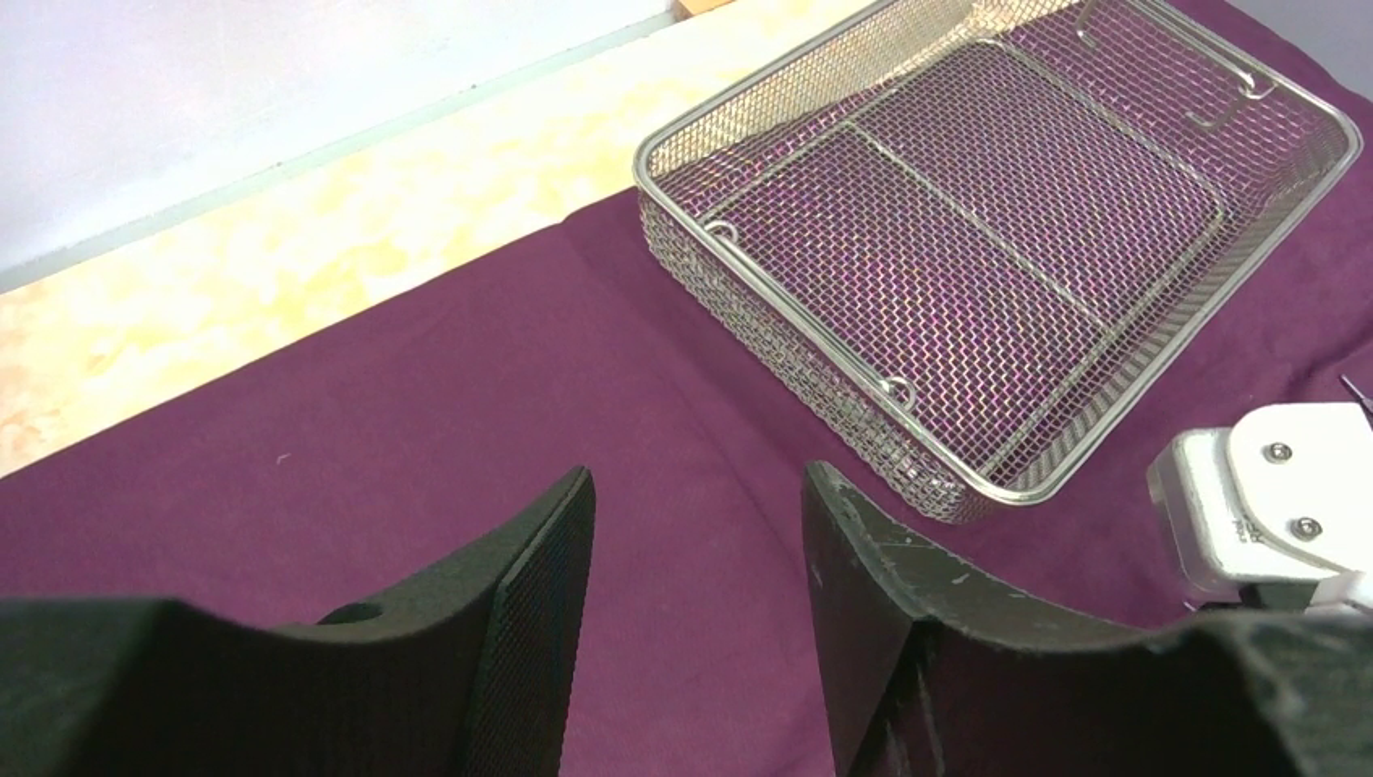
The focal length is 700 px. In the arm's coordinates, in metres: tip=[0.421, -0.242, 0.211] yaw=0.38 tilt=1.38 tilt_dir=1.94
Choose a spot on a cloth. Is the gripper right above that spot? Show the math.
Cloth: at (289, 486)
Spot straight below the gripper: (676, 636)
Gap right in the image ~ -0.185 m
Gap up in the image ~ 0.063 m
Image right, in the arm's axes = (cos(yaw), sin(yaw)) = (cos(0.38), sin(0.38)) = (0.929, 0.371)
Image up, in the arm's axes = (-sin(yaw), cos(yaw)) = (-0.371, 0.929)
Move = gap right * image right + gap up * image up = -0.185 * (0.929, 0.371) + 0.063 * (-0.371, 0.929) = (-0.195, -0.010) m
Target = tip + move = (0.421, -0.242) + (-0.195, -0.010) = (0.226, -0.252) m
Length of the move = sqrt((-0.195)**2 + (-0.010)**2) = 0.195 m
Lined up (within 0.02 m)? 0.195 >= 0.02, so no
